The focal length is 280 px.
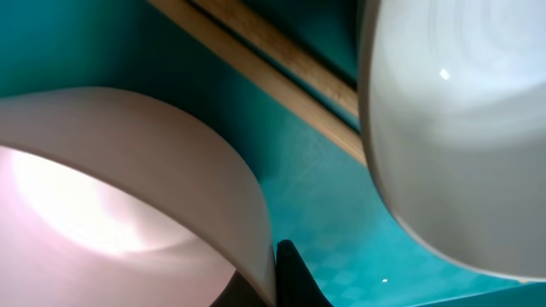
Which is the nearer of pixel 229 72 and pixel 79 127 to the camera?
pixel 79 127

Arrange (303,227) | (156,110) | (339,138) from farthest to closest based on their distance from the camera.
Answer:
(303,227) > (339,138) > (156,110)

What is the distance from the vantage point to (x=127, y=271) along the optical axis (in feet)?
0.375

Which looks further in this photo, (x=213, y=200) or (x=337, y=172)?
(x=337, y=172)

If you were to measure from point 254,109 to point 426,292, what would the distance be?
15.4 centimetres

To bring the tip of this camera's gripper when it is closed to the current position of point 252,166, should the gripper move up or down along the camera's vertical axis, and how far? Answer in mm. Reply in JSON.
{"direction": "up", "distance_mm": 29}

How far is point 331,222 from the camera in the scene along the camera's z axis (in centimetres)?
12.9

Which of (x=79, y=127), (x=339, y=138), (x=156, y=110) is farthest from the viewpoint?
(x=339, y=138)

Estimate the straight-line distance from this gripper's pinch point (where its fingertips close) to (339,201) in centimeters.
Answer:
4.2

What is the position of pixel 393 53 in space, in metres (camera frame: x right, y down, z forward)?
(0.031, -0.027, 0.072)

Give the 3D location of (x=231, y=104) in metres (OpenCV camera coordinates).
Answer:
(-0.015, -0.017, 0.096)

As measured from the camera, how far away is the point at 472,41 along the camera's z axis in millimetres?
73

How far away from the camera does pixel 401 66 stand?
75 mm

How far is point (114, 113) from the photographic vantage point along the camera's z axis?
0.228 ft

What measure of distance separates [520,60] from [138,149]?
0.346ft

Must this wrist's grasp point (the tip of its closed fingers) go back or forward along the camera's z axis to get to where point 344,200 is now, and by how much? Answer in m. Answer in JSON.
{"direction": "forward", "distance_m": 0.026}

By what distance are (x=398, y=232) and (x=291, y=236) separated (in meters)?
0.052

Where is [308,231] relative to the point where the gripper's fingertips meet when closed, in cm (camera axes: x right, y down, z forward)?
(1.7, 0.3, 3.8)

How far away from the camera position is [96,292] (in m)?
0.107

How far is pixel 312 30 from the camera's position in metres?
0.082

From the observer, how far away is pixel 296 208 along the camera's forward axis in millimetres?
124

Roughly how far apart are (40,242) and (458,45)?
0.149 m

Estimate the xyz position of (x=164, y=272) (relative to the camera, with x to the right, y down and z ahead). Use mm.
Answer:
(-47, 50, 117)

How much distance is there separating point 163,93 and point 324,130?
0.057m

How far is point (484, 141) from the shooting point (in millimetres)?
86

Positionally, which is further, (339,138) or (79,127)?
(339,138)

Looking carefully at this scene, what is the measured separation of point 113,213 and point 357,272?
124 millimetres
